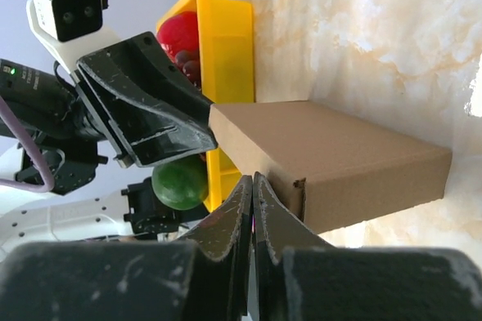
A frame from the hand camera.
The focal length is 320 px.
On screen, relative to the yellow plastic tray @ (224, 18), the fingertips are lower.
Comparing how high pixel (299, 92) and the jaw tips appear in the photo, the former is higher.
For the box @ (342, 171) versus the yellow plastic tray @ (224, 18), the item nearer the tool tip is the box.
